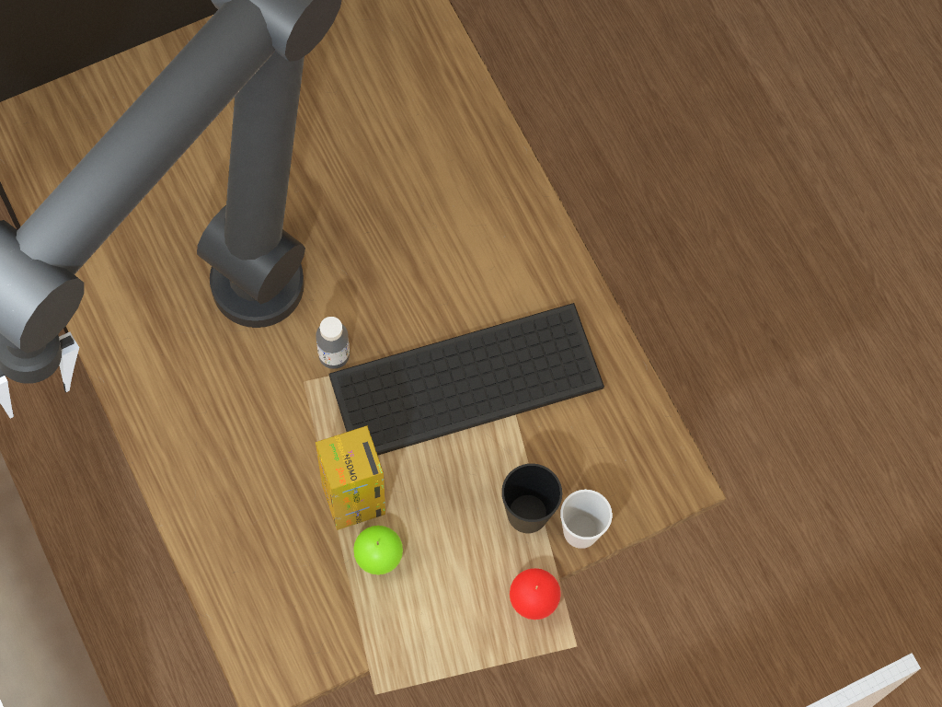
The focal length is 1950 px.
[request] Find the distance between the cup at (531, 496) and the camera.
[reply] 264 cm
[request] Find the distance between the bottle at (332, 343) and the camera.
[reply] 262 cm
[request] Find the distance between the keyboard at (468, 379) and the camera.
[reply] 268 cm
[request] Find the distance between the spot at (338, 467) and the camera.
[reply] 245 cm
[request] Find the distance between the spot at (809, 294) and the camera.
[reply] 376 cm
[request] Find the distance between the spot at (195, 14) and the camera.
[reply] 287 cm
